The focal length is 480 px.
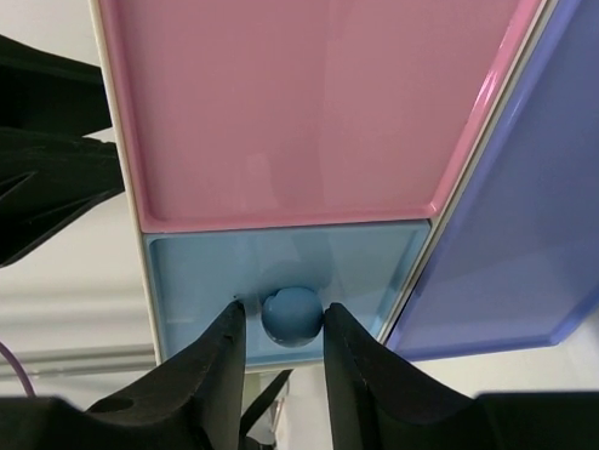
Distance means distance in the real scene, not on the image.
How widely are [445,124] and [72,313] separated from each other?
78.7cm

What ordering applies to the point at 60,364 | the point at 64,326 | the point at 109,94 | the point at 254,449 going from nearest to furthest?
1. the point at 109,94
2. the point at 254,449
3. the point at 60,364
4. the point at 64,326

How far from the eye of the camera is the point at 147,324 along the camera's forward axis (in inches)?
31.82

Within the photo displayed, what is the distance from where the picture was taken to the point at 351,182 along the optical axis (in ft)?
0.36

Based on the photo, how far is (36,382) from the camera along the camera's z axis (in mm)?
681

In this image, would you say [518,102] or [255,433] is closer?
[518,102]

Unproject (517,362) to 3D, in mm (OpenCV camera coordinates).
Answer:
(103, 65, 223)

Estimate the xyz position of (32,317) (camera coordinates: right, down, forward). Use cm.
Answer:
(-42.9, 14.8, 75.0)

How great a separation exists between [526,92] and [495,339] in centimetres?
11.2

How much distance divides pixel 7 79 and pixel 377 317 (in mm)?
152

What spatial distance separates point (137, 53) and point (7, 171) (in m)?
0.10

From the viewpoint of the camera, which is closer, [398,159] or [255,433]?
[398,159]

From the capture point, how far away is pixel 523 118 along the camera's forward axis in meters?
0.10

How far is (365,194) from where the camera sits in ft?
0.38

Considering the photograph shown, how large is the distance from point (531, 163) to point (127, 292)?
724 millimetres

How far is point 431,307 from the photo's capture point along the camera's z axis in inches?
6.11

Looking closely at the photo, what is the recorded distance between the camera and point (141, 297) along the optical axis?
2.498 feet

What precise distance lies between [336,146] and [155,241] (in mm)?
48

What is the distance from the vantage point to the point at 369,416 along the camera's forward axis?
0.07 metres

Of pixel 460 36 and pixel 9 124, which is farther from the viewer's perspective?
pixel 9 124

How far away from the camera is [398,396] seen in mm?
75

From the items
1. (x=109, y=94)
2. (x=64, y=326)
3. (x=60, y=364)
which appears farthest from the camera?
(x=64, y=326)

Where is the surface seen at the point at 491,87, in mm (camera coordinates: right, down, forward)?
(39, -28, 98)
